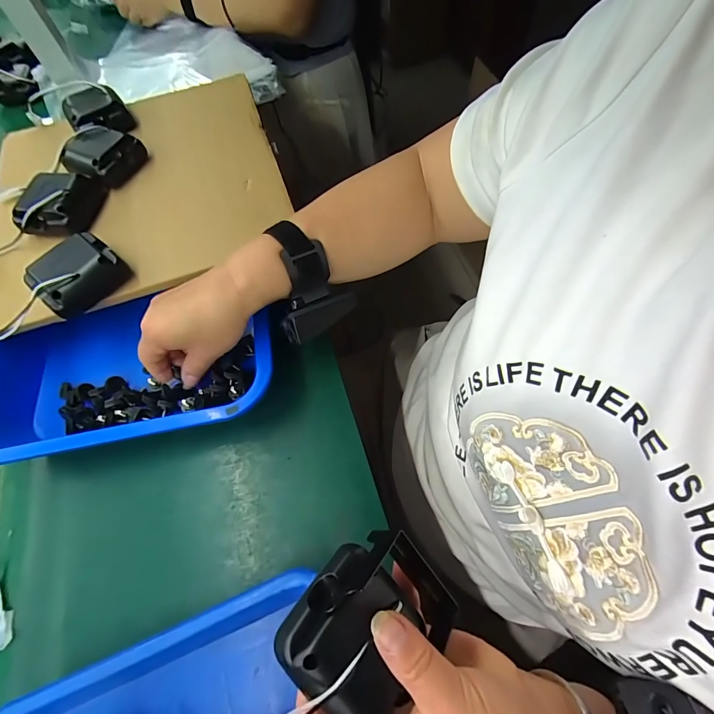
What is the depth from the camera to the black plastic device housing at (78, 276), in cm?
33.0
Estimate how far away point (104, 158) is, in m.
0.39
